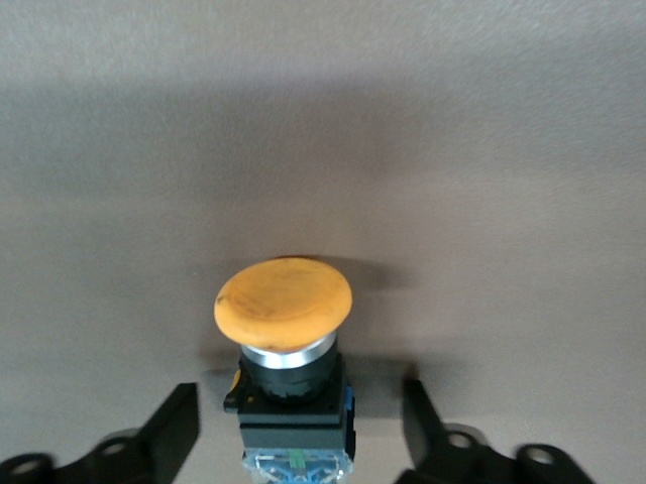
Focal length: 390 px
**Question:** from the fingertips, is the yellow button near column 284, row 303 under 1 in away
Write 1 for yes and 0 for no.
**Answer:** 0

